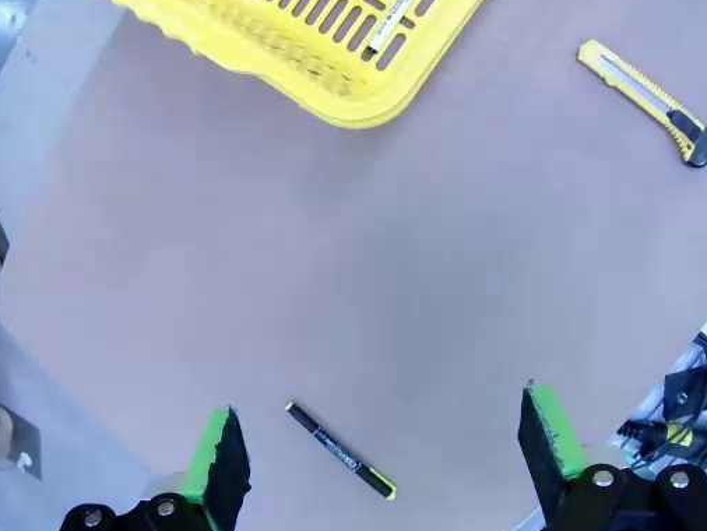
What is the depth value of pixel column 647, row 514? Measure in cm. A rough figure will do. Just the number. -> 8
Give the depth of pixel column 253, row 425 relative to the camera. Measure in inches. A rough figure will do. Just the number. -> 18
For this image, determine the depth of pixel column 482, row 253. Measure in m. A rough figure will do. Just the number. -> 0.39
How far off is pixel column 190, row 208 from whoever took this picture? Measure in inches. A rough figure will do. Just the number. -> 17
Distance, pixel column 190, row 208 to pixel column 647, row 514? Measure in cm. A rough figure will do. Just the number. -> 41
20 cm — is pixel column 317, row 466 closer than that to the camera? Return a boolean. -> False
